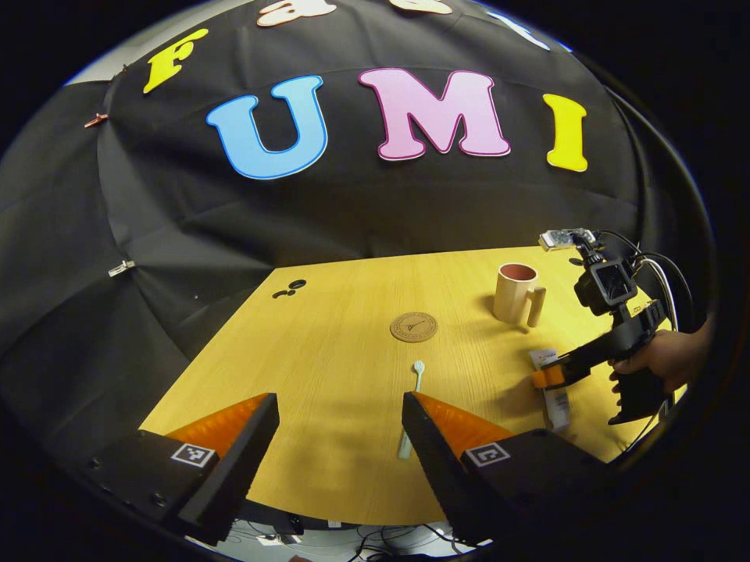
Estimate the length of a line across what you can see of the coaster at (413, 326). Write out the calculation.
Real size ~ 9.1 cm
Opposite edges: (390, 327), (437, 327)
Size in pixels = 437 - 390 = 47 px
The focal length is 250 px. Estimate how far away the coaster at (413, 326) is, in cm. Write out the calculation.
Depth = focal length * real size / size in pixels = 250 * 9.1 / 47 = 48.4 cm
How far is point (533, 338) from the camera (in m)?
0.338
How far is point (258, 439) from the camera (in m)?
0.099
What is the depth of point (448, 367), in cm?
35.0
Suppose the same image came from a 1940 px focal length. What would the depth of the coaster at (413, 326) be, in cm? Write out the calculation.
Depth = focal length * real size / size in pixels = 1940 * 9.1 / 47 = 375.6 cm
